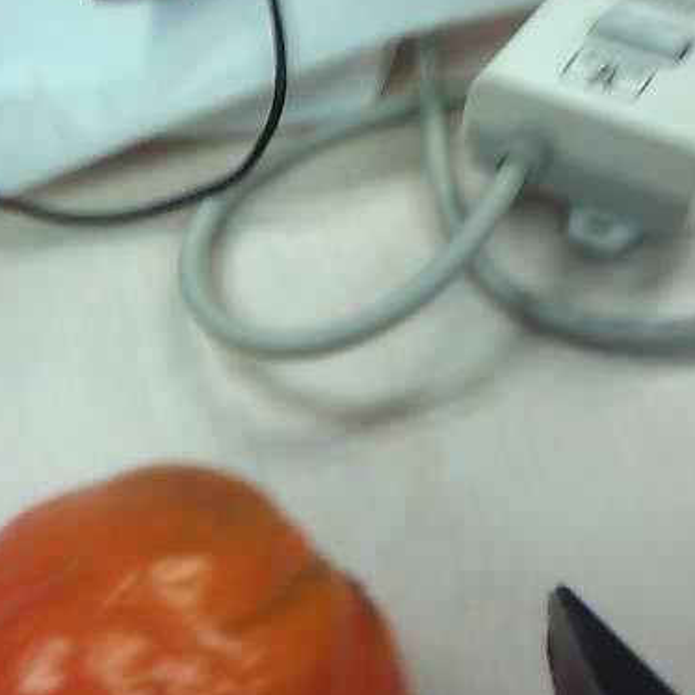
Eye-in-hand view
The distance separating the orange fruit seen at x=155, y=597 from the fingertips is 1.8 cm.
